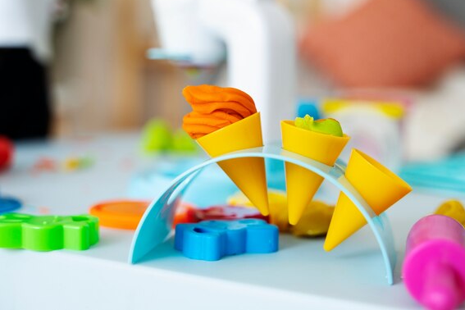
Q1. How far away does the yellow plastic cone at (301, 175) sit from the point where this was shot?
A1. 0.68m

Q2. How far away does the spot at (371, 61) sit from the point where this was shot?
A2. 2.15m

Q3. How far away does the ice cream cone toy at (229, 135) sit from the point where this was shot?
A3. 0.67m

